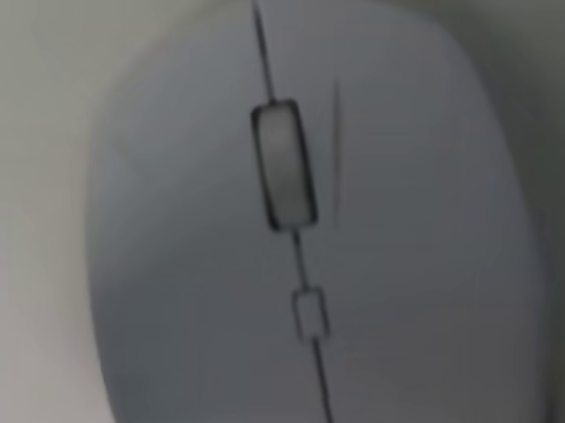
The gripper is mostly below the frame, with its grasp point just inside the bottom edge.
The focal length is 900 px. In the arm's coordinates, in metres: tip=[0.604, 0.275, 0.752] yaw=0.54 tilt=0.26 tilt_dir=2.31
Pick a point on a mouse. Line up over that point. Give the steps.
Mouse: pixel (312, 273)
Spot straight below the gripper: (276, 409)
Error right in the image ≈ 0.005 m
Error up in the image ≈ 0.019 m
Image right, in the arm's axes = (cos(yaw), sin(yaw)) = (cos(0.54), sin(0.54)) = (0.858, 0.514)
Image up, in the arm's axes = (-sin(yaw), cos(yaw)) = (-0.514, 0.858)
Move = error right · image right + error up · image up = 0.005 · (0.858, 0.514) + 0.019 · (-0.514, 0.858) = (-0.005, 0.019) m
New position = tip + move = (0.604, 0.275) + (-0.005, 0.019) = (0.599, 0.294) m
Distance to move = √((-0.005)² + 0.019²) = 0.01965 m
Already lined up (within 0.02 m)? 0.01965 < 0.02, so yes
